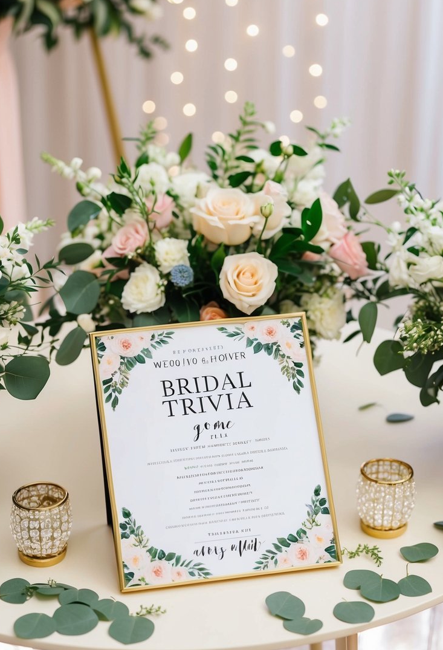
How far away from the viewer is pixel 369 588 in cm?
83

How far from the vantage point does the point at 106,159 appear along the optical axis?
307cm

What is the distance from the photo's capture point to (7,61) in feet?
7.69

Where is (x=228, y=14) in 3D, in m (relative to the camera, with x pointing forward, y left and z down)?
(2.77, -0.03, -1.17)

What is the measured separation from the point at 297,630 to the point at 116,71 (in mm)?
2598

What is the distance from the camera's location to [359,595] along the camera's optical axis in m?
0.82

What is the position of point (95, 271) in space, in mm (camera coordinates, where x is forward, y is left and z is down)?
(1172, 200, -86)

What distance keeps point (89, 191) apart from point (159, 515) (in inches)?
21.4

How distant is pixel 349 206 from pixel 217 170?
0.79 feet

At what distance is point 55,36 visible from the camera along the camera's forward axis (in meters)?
2.41

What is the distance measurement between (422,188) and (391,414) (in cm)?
177

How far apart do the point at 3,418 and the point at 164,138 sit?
1955 millimetres

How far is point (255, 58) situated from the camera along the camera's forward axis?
2796mm

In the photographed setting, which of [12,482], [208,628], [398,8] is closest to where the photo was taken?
[208,628]

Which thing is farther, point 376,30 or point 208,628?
point 376,30

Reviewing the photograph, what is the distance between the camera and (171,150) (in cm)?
298

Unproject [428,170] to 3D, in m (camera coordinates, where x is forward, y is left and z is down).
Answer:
(2.75, -0.77, -0.58)

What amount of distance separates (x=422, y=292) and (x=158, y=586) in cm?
54

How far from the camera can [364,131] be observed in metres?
2.79

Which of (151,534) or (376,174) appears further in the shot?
(376,174)

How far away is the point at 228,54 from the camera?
9.24 ft

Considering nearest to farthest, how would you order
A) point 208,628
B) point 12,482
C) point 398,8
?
point 208,628 < point 12,482 < point 398,8
